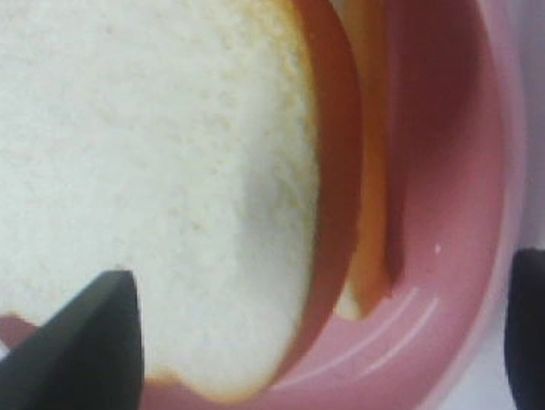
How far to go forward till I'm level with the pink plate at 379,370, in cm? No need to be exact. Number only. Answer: 6
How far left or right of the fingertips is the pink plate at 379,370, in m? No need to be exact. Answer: right 0.02
